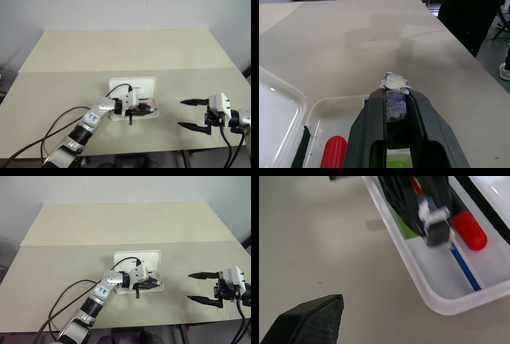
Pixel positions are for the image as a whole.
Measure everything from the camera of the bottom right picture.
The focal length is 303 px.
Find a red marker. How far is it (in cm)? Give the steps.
Pixel: (470, 234)
Endpoints: (457, 213), (483, 248)
Size in pixels = sqrt((483 - 457)^2 + (248 - 213)^2) = 44 px
Physical size ≈ 3.6 cm
Depth = focal length * physical size / size in pixels = 303 * 3.6 / 44 = 24.8 cm
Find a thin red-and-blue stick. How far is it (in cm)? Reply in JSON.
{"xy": [465, 269], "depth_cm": 23.0}
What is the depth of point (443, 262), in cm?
23.7
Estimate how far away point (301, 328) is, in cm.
7.1
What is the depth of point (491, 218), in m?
0.265
